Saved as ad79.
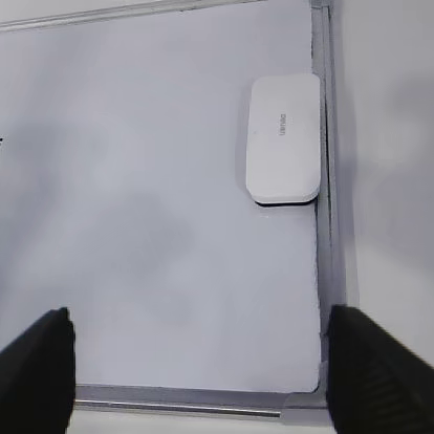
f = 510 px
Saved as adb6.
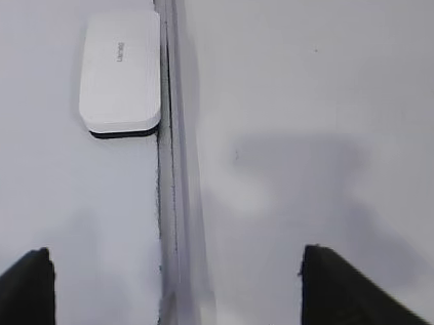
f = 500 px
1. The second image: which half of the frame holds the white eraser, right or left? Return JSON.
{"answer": "left"}
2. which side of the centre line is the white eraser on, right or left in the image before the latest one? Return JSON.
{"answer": "right"}
